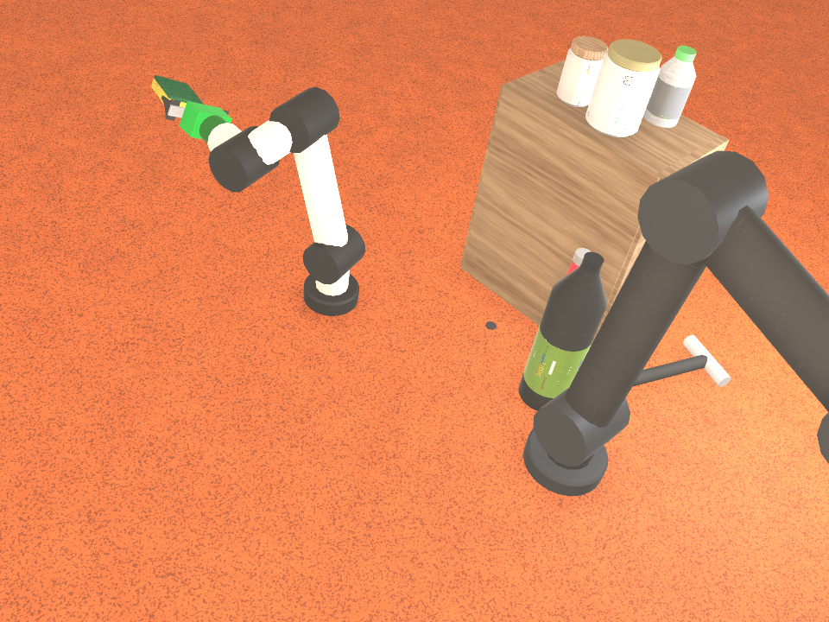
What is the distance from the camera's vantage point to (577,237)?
4.462 feet

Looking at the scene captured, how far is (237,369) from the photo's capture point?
1346mm

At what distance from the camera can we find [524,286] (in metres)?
1.50

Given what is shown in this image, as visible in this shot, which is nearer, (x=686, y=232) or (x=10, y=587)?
(x=686, y=232)

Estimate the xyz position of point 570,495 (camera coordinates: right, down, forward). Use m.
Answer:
(0.243, 0.288, 1.245)

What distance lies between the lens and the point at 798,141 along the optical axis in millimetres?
2198

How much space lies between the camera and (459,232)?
1.70 metres

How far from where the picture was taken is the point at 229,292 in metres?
1.48

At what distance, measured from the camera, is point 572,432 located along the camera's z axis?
116.3 centimetres

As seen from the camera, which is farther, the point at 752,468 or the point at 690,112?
the point at 690,112

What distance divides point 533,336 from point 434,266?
25.3 centimetres

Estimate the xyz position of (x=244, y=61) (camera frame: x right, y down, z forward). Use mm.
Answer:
(-448, -657, 2105)

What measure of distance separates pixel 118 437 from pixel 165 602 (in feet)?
0.93

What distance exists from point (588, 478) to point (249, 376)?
0.57 meters

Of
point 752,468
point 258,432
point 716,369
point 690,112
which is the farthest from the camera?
point 690,112

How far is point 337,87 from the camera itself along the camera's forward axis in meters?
2.07

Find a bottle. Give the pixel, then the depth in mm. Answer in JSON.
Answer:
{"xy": [672, 89], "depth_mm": 1267}

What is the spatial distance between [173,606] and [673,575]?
708mm
